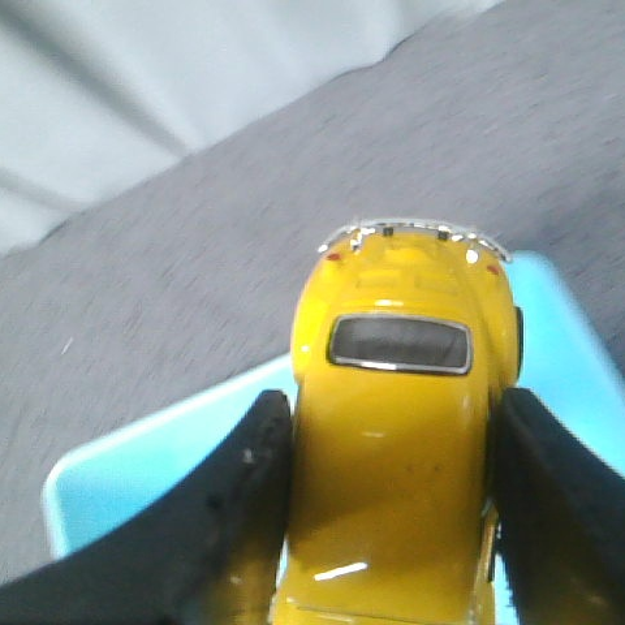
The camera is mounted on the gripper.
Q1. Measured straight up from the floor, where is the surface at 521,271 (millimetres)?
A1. 102

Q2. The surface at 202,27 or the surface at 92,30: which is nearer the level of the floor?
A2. surface at 202,27

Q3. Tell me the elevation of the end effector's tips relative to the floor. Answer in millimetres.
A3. 236

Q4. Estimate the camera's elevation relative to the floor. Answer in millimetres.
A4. 354

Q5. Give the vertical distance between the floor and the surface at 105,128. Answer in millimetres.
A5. 67

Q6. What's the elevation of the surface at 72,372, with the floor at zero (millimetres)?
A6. 0

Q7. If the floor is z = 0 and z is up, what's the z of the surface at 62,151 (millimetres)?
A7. 68

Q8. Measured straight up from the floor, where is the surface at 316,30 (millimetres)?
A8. 54

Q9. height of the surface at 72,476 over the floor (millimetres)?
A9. 103

